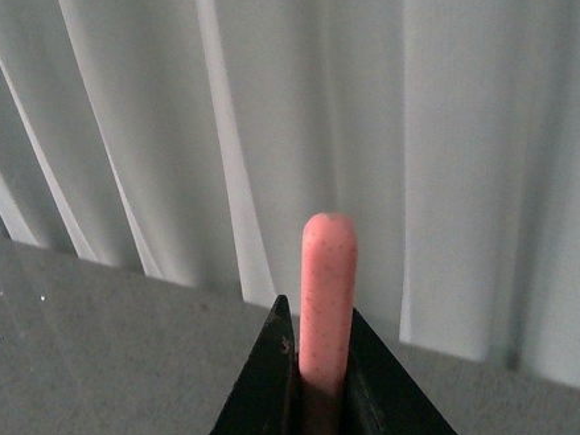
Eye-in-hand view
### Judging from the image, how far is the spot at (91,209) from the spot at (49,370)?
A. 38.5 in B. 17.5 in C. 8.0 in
C. 8.0 in

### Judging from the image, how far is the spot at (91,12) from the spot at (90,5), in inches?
0.2 in

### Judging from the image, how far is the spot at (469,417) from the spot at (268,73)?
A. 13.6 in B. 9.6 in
A. 13.6 in

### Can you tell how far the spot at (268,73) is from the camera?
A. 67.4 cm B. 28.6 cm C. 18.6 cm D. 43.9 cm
D. 43.9 cm

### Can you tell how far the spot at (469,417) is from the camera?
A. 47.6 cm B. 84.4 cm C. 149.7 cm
A. 47.6 cm

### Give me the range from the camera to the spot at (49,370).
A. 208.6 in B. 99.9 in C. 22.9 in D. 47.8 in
C. 22.9 in

